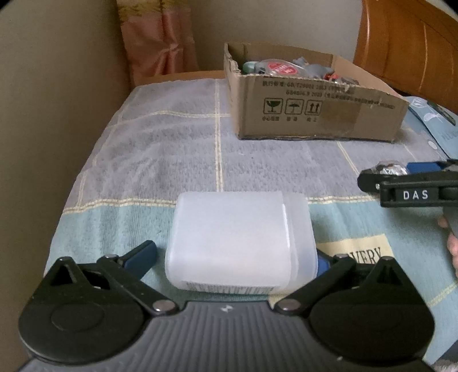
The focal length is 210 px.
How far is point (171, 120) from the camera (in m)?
0.262
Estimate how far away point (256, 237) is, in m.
0.115
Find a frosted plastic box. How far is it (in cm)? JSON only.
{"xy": [240, 240], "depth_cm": 11.5}
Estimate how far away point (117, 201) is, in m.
0.174
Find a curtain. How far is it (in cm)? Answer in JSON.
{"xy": [160, 37], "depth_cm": 49.9}
